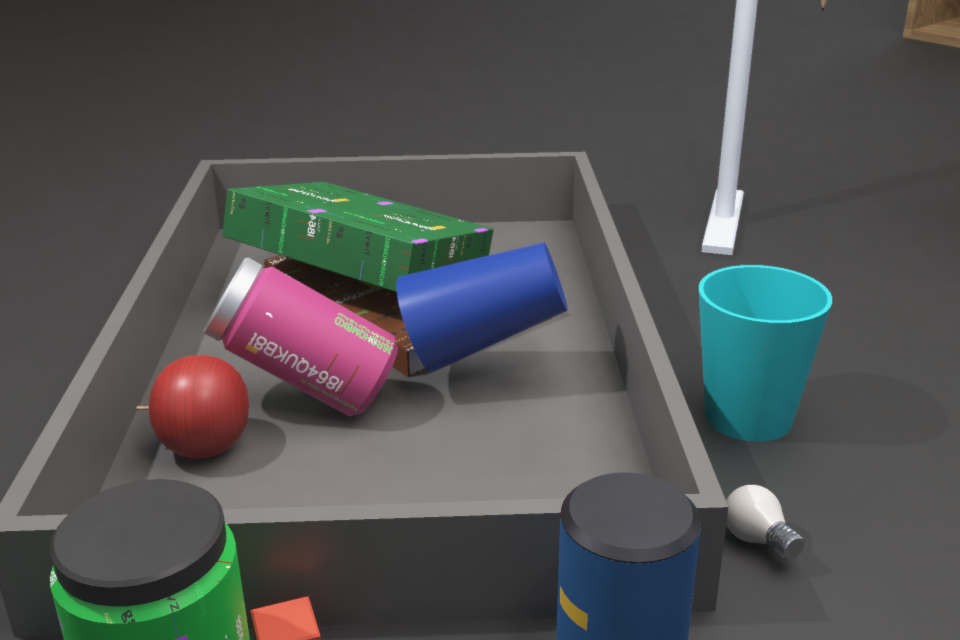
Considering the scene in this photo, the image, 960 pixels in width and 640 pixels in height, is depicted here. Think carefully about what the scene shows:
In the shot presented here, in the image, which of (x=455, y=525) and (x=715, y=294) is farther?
(x=715, y=294)

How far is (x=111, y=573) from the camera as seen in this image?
0.469 m

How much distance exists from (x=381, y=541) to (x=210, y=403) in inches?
7.60

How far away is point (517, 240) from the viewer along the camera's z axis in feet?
3.542

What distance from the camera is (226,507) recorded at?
27.30 inches

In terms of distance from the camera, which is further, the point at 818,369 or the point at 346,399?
the point at 818,369

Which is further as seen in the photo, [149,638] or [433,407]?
[433,407]

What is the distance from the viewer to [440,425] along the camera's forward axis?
77.7cm

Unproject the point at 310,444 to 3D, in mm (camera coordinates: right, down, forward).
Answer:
(-122, 90, 757)

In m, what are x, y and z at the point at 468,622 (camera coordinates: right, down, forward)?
(-0.007, 0.173, 0.602)

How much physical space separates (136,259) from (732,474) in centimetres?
63.6

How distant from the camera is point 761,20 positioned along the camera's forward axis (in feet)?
6.595

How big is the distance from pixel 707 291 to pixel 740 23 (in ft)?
1.221

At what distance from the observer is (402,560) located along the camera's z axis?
0.581 m

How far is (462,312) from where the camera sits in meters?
0.766

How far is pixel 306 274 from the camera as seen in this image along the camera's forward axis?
955 millimetres

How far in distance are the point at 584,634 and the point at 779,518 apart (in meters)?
0.194
